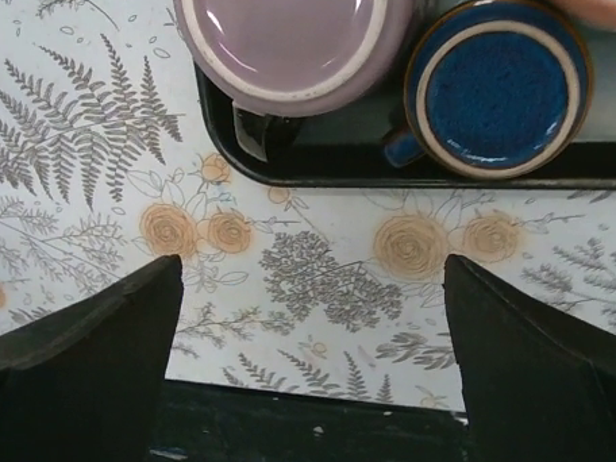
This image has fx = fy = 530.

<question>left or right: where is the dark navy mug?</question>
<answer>Right.</answer>
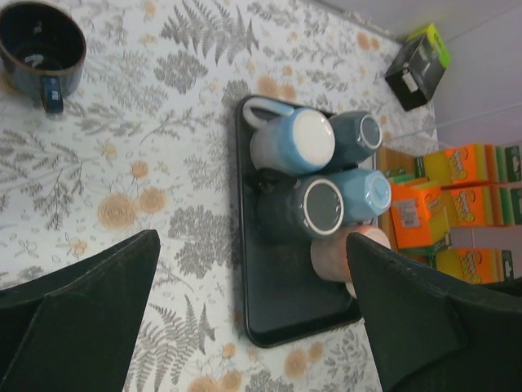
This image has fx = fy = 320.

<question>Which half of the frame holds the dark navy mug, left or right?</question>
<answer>Left.</answer>
